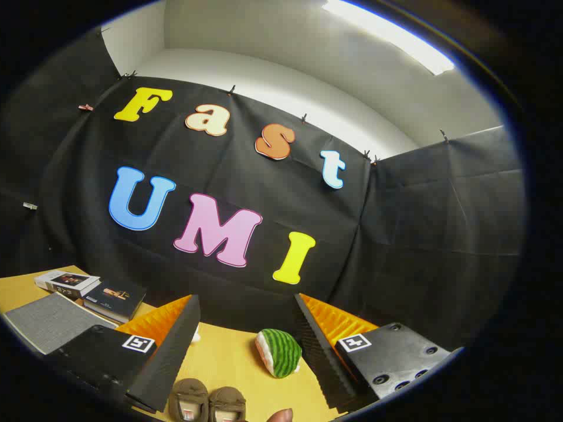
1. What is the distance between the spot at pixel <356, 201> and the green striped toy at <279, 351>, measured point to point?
1108 millimetres
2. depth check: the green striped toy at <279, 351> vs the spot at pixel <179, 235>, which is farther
the spot at pixel <179, 235>
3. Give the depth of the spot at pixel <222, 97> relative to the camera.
975 millimetres
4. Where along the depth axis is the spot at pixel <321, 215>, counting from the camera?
1101 millimetres
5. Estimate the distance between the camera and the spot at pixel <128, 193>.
703 millimetres
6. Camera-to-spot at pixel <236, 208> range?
898 millimetres
